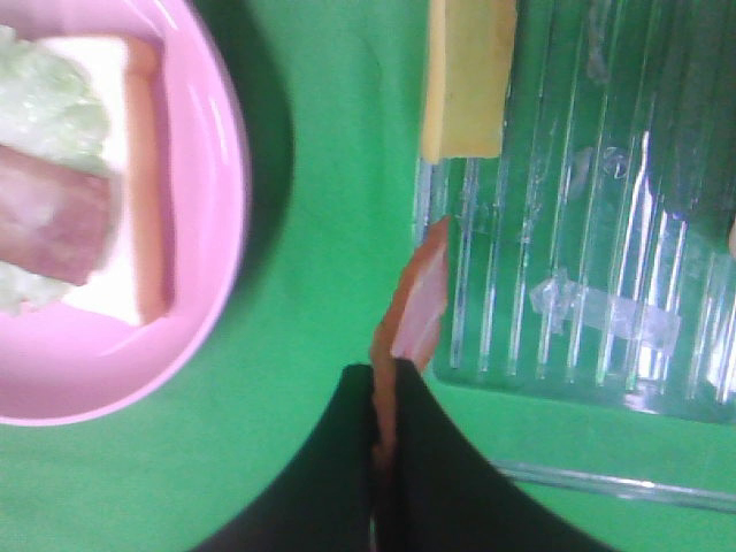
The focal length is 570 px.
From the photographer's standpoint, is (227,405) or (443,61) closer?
(443,61)

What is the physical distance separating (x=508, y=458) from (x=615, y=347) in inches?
2.52

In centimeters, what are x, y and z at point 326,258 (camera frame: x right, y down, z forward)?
(-1.7, 0.1, 23.5)

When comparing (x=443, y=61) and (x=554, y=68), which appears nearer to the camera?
(x=443, y=61)

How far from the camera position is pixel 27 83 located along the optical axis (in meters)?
0.212

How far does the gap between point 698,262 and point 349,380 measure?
6.44 inches

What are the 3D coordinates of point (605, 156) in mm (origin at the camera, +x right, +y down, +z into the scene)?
(86, -36, 209)

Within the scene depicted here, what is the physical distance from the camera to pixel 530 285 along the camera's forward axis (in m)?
0.222

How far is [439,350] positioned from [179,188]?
0.124 m

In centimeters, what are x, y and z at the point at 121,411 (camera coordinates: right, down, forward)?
(-11.4, 7.1, 26.7)

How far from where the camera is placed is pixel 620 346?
223 mm

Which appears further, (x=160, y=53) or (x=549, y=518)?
(x=160, y=53)

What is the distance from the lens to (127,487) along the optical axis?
27.6cm

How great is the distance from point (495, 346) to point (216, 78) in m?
0.145

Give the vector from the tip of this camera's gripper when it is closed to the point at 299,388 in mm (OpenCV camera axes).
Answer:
(-30, 26, 130)

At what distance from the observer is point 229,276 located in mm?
211

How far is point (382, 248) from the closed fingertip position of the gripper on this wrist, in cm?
11.5

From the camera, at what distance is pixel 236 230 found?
208 millimetres

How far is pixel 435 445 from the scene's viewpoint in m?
0.085

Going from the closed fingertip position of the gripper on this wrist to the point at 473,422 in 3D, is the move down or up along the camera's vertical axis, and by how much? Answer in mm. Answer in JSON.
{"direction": "down", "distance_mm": 38}

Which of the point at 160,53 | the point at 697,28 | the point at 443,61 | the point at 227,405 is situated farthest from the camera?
the point at 227,405

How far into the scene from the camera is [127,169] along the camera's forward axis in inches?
8.50

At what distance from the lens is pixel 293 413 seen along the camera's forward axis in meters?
0.253

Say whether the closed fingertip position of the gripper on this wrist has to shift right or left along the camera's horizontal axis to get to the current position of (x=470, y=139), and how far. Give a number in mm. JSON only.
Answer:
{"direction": "right", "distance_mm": 35}

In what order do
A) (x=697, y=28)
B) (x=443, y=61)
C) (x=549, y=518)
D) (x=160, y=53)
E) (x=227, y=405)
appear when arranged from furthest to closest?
(x=227, y=405)
(x=160, y=53)
(x=697, y=28)
(x=443, y=61)
(x=549, y=518)

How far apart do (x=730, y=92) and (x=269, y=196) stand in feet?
0.558

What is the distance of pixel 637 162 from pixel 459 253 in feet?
0.233
